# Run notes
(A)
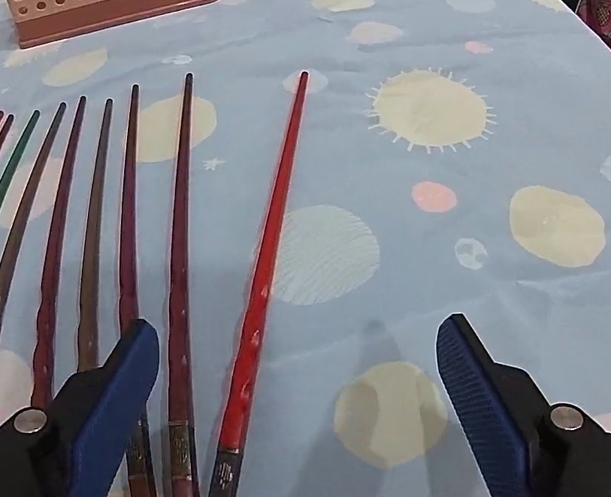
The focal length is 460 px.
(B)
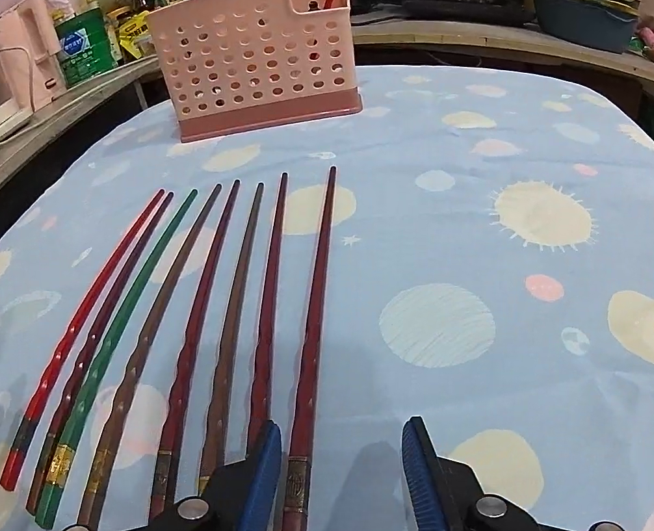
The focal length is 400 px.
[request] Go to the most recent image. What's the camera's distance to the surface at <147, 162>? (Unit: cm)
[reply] 36.6
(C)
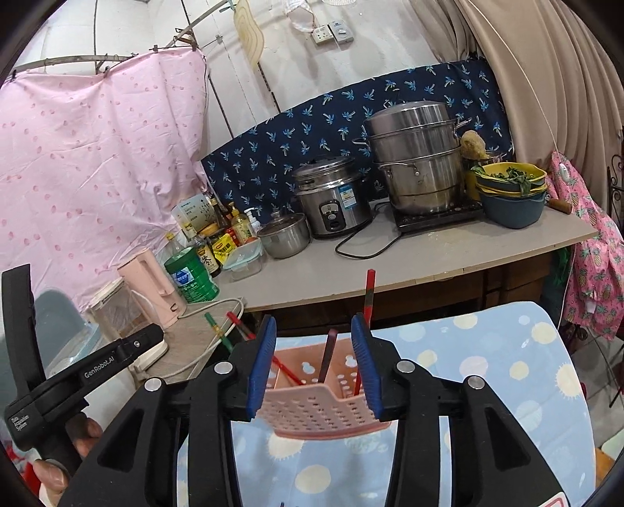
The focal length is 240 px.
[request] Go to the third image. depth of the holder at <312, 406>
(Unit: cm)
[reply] 24.4
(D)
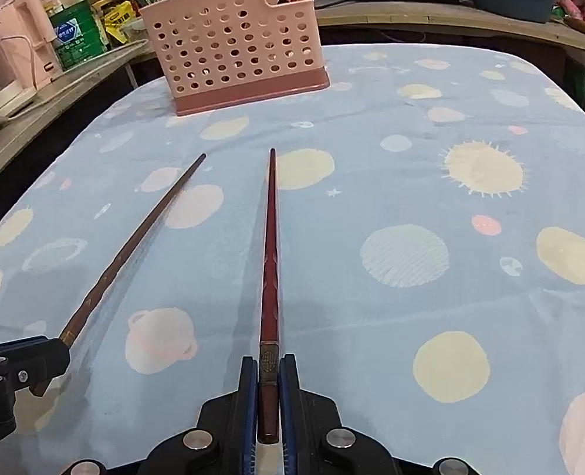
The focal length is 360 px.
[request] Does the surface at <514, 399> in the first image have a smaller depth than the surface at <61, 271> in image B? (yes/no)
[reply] Yes
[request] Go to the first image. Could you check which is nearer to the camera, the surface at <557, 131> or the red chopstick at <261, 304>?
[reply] red chopstick at <261, 304>
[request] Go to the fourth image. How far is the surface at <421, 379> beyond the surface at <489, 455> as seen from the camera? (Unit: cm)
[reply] 3.2
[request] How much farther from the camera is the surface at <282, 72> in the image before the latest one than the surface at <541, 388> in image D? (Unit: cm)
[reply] 76.0
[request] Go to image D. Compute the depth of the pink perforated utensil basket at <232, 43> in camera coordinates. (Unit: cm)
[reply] 35.4
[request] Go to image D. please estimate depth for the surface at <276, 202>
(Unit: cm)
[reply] 23.2
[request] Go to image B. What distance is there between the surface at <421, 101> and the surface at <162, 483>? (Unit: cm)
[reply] 38.5
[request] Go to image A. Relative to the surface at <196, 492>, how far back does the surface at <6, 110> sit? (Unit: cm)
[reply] 13.5
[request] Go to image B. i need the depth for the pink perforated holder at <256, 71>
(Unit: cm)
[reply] 34.0
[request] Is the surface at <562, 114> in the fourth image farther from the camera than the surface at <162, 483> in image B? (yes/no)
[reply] Yes
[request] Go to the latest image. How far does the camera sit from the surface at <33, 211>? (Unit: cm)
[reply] 32.7
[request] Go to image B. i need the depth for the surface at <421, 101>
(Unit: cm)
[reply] 37.6
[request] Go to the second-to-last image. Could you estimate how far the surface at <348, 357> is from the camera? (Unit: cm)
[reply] 28.5
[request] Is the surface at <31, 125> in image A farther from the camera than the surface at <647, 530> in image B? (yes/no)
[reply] Yes
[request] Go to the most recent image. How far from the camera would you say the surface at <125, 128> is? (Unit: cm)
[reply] 42.4
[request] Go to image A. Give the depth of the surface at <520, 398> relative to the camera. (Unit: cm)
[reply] 8.1
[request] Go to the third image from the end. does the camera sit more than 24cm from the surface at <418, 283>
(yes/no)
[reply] No
